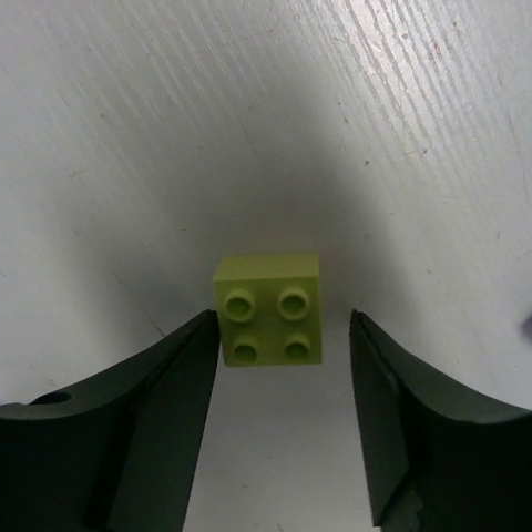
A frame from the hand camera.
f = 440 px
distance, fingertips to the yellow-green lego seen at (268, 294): 0.9 in.
